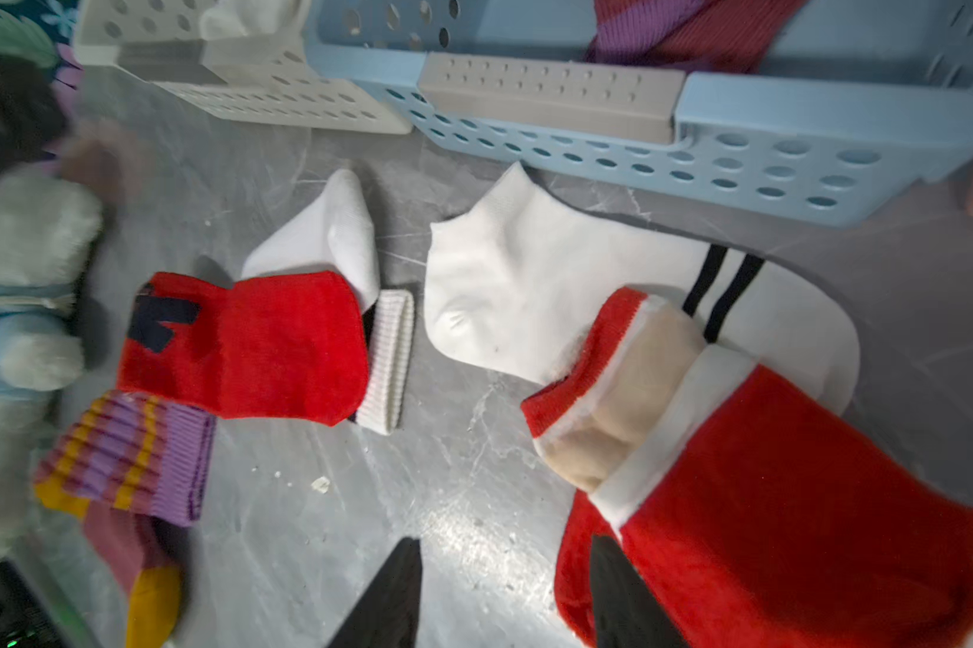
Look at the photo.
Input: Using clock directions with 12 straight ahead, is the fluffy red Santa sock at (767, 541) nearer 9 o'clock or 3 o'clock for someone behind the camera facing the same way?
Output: 3 o'clock
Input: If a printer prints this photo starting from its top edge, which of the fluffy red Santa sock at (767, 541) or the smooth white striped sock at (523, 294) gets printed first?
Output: the smooth white striped sock
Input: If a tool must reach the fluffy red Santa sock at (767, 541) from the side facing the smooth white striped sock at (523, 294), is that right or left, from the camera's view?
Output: left
